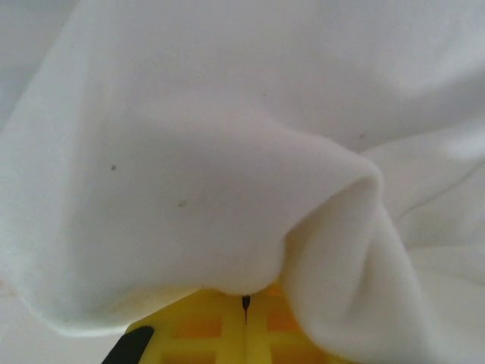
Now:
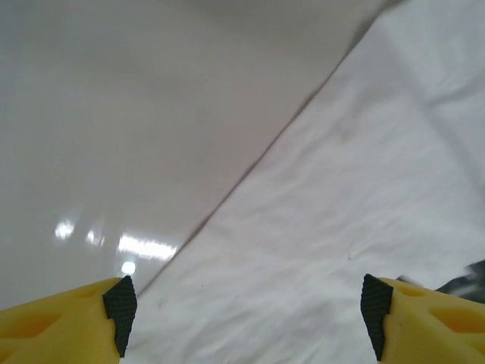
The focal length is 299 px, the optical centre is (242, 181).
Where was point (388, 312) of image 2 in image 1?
on the gripper
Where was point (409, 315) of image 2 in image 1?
on the gripper
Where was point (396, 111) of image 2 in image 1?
out of view
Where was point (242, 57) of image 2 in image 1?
out of view
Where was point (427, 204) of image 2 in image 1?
out of view
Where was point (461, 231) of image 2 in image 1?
out of view
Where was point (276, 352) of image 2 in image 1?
out of view
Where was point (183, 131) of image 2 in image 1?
out of view
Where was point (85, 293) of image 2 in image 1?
on the gripper
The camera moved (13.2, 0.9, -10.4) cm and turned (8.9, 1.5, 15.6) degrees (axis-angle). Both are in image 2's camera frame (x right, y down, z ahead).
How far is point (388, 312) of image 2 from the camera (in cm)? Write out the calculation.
In image 1: it moves with the camera, so can't triangulate
Depth ~ 7.8 cm
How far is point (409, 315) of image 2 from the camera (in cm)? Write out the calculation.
In image 1: it moves with the camera, so can't triangulate
Depth ~ 6.8 cm
